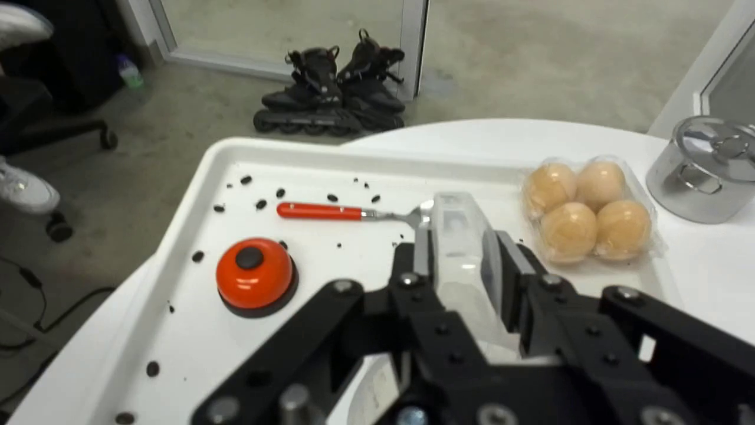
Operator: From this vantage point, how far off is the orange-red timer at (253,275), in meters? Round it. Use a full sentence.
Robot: Looking through the camera, the orange-red timer at (253,275) is about 0.35 m away.
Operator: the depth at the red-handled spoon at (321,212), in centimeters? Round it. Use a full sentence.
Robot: The estimated depth of the red-handled spoon at (321,212) from the camera is 43 cm.
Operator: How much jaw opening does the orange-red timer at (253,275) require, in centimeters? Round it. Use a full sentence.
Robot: The true width of the orange-red timer at (253,275) is 6 cm.
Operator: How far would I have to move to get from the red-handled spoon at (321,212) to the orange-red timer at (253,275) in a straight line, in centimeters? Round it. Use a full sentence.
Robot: The distance of the red-handled spoon at (321,212) from the orange-red timer at (253,275) is about 11 cm.
